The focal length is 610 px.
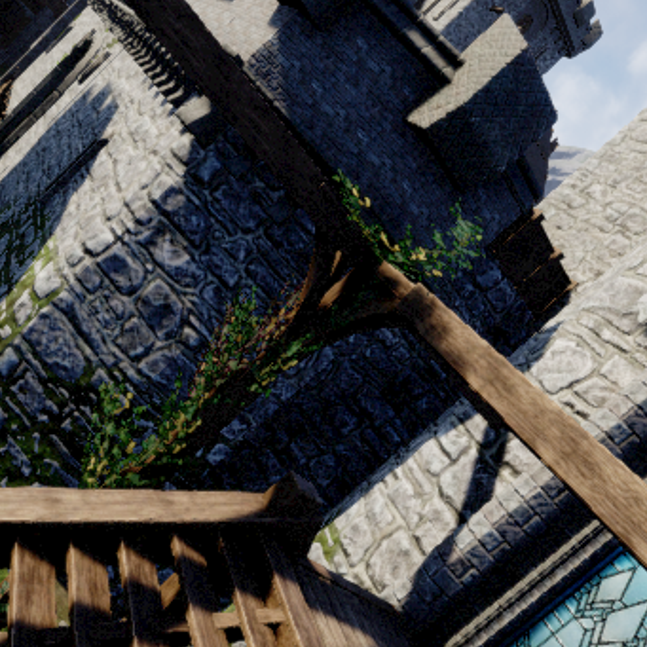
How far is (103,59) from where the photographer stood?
21.3 metres

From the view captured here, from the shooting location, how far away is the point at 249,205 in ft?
34.4

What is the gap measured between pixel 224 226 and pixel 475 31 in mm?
48914

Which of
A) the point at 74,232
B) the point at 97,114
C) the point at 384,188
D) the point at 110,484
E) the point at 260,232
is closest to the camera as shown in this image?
the point at 110,484

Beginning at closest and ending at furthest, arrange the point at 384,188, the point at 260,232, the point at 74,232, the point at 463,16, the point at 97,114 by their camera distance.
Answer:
1. the point at 384,188
2. the point at 260,232
3. the point at 74,232
4. the point at 97,114
5. the point at 463,16

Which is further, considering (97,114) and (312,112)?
(97,114)

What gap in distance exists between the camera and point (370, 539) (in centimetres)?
865

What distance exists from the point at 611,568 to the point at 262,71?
8.76 m

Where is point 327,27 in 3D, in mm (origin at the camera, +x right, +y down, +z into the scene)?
(73, -4665, 9965)

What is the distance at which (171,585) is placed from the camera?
5.72 m

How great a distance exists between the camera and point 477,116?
899 centimetres

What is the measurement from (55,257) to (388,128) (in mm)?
6559

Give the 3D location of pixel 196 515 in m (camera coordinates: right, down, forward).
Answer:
(-1.10, 1.67, 5.19)

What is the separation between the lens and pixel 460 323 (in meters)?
5.09

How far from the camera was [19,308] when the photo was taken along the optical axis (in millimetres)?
11213

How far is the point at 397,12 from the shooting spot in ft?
31.9

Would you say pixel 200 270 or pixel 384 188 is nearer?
pixel 384 188

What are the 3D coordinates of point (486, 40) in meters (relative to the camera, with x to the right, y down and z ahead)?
(2.50, -4.29, 9.51)

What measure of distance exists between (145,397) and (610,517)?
860 centimetres

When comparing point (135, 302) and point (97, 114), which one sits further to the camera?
point (97, 114)

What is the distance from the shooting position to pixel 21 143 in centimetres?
2168

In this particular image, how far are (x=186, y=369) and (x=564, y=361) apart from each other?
20.2ft

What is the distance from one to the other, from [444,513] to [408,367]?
5077 millimetres
